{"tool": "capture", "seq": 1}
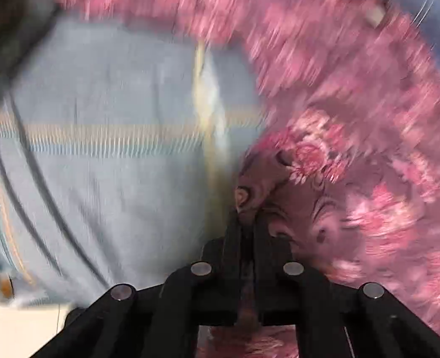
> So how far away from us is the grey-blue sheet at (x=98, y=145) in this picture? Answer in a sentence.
In camera coordinates, the grey-blue sheet at (x=98, y=145) has a depth of 7.9 inches.
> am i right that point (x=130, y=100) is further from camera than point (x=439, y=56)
No
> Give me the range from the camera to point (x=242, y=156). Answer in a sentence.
The z-distance from the camera to point (x=242, y=156) is 8.1 inches.
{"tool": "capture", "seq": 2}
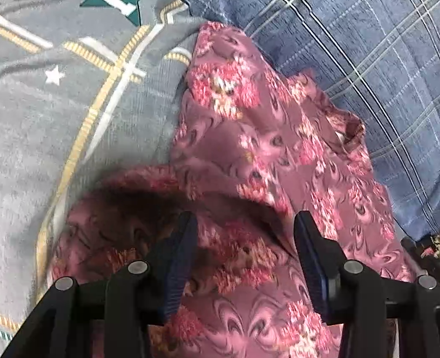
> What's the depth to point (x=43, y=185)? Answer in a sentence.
In camera coordinates, point (x=43, y=185) has a depth of 5.0 inches.
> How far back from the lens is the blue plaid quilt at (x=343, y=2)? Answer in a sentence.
The camera is separated from the blue plaid quilt at (x=343, y=2) by 8.9 inches.
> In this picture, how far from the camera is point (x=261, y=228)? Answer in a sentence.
Point (x=261, y=228) is at a depth of 7.6 inches.
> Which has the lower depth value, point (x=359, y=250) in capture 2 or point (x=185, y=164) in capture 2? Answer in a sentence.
Between point (x=359, y=250) in capture 2 and point (x=185, y=164) in capture 2, the one closer to the camera is point (x=185, y=164) in capture 2.
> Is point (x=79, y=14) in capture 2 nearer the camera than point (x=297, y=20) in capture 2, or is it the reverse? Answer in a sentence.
Of point (x=79, y=14) in capture 2 and point (x=297, y=20) in capture 2, the shallower in depth is point (x=79, y=14) in capture 2.
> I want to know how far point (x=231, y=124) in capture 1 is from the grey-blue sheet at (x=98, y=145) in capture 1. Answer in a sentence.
The actual distance between point (x=231, y=124) in capture 1 and the grey-blue sheet at (x=98, y=145) in capture 1 is close to 4.5 inches.
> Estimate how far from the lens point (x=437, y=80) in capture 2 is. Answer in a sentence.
Point (x=437, y=80) in capture 2 has a depth from the camera of 10.7 inches.
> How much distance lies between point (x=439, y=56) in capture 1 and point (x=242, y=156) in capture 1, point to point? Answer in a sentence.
From point (x=439, y=56) in capture 1 to point (x=242, y=156) in capture 1 it is 21.0 inches.
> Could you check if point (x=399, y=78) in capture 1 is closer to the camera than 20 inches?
Yes
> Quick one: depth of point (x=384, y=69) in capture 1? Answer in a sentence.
The range from the camera to point (x=384, y=69) in capture 1 is 10.7 inches.
